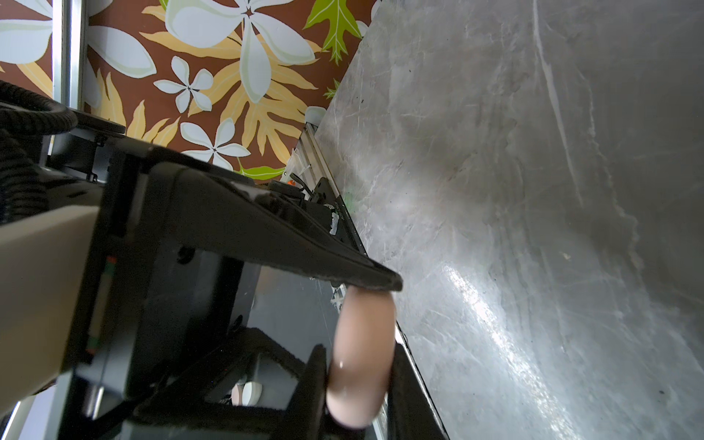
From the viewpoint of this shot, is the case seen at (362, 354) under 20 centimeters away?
Yes
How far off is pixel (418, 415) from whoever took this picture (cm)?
6.4 centimeters
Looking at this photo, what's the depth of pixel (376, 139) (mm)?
387 millimeters
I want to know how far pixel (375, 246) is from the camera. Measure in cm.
34.5 centimeters
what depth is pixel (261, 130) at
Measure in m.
0.595 meters
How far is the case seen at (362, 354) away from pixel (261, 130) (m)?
0.609 meters
